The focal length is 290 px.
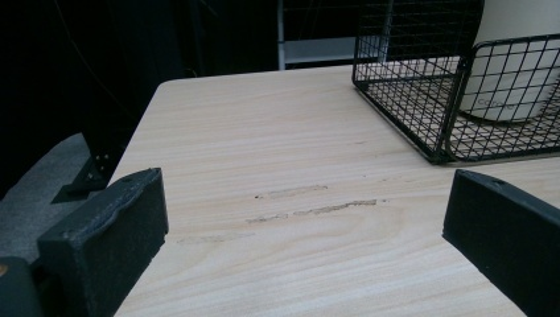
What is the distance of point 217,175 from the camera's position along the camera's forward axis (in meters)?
0.251

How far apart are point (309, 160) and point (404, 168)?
8.2 centimetres

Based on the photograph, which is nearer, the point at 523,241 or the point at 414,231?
the point at 523,241

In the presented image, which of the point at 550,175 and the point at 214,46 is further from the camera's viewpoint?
the point at 214,46

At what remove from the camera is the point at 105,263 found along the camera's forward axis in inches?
2.30

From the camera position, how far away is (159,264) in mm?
175

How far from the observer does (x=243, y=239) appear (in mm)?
189

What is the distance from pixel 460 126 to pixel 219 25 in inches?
73.99

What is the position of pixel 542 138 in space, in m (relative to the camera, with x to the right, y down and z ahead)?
(0.253, -0.020, 0.275)

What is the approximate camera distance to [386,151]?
270mm

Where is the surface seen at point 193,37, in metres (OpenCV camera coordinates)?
(-0.470, -0.656, 1.546)

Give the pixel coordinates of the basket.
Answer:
[437, 126]

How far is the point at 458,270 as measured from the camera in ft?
0.534

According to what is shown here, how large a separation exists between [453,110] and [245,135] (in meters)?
0.194

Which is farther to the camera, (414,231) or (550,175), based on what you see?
(550,175)

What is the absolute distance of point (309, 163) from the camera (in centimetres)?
26.0

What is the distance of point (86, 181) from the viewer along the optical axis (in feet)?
4.475

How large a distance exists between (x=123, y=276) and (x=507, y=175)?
27.7 centimetres
